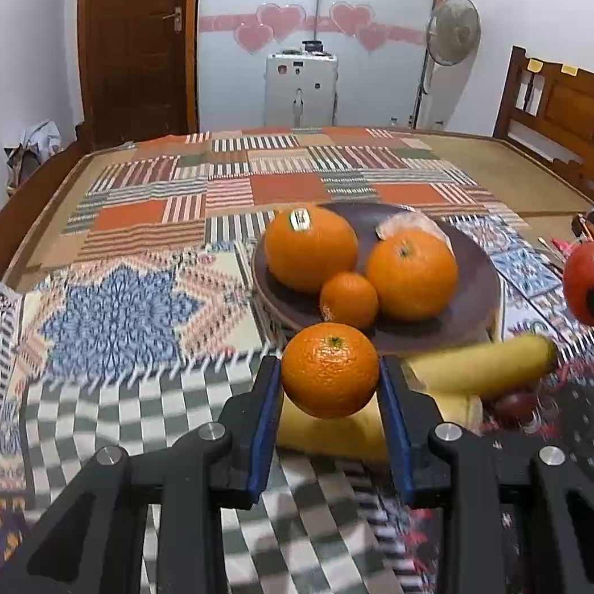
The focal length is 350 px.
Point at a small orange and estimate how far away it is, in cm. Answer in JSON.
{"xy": [329, 366], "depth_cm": 10.7}
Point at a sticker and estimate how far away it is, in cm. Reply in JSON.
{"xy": [301, 222], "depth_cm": 22.5}
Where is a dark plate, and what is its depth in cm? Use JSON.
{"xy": [471, 309], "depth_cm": 24.3}
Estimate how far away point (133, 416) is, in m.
0.17
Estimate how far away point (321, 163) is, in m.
0.98
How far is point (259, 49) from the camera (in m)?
1.68
